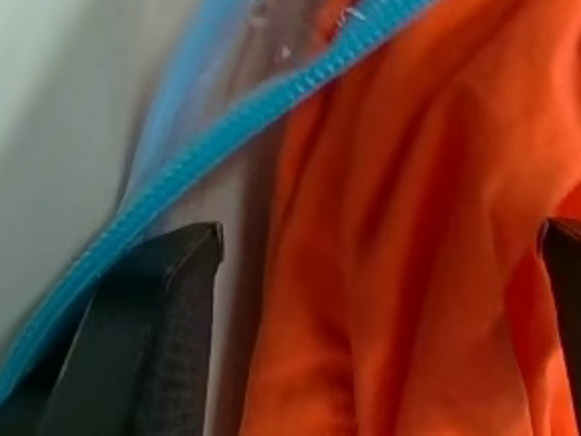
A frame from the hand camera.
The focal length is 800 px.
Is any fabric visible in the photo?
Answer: Yes, fabric is visible in the photo.
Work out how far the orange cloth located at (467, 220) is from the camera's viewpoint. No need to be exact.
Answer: ~105mm
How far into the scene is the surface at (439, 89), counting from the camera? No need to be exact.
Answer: ~108mm
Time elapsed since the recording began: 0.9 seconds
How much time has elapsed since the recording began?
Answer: The elapsed time since the recording began is 0.9 seconds.
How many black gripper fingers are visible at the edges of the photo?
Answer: Two black gripper fingers are visible.
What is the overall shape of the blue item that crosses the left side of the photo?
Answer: A long, narrow, curved strip
